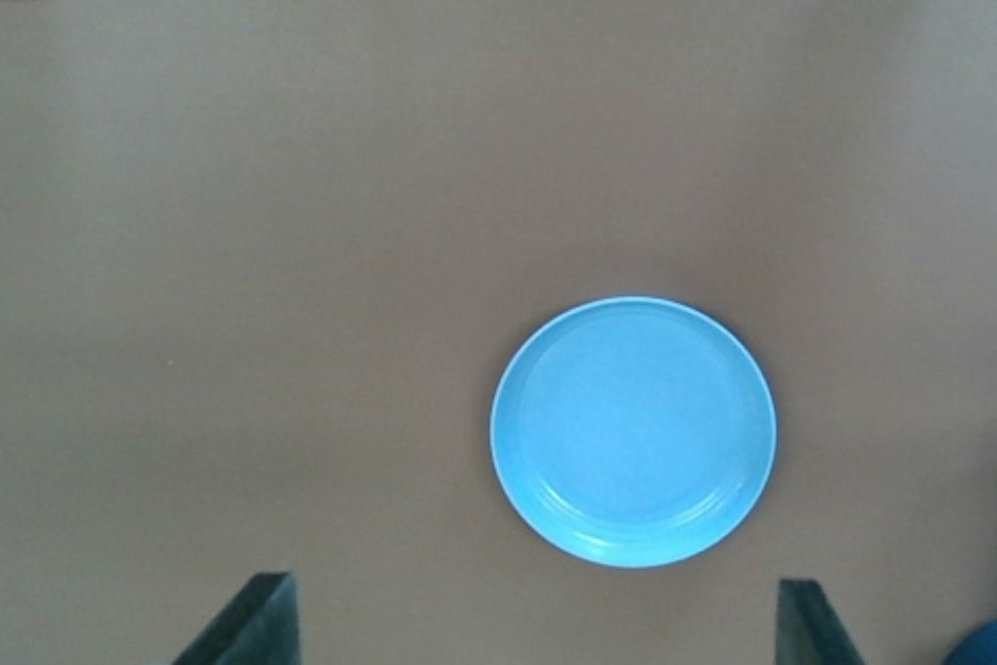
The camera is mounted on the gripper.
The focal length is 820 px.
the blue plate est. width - 0.20 m
